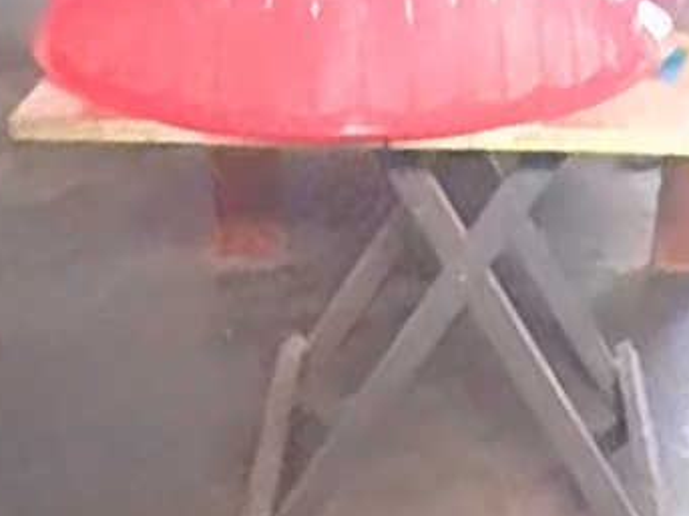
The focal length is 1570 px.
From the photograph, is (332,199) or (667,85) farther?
(332,199)

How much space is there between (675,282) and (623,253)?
0.257 feet

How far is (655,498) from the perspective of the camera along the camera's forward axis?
150.4 cm

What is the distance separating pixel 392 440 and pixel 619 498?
0.223 m

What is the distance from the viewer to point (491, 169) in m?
1.221

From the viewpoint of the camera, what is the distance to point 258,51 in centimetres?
109.1

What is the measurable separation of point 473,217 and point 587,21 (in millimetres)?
190

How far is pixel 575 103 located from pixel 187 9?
0.287m

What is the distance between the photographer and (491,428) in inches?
56.84

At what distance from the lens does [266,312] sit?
189.3cm

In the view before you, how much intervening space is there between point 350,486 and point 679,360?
49.5 centimetres

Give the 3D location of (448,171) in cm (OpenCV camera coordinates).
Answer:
(8.2, -6.8, 122.7)

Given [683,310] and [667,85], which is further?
[683,310]

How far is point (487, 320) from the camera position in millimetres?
1360

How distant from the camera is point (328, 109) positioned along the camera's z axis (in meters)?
1.107

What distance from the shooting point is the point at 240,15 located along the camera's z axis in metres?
1.088

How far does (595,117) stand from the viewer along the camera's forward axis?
1158 mm

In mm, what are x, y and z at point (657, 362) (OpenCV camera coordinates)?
(342, 114, 1701)

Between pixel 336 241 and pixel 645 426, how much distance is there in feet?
1.423

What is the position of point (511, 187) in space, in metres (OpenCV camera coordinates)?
(0.134, -0.056, 1.247)

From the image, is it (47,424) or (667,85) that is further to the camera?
(47,424)
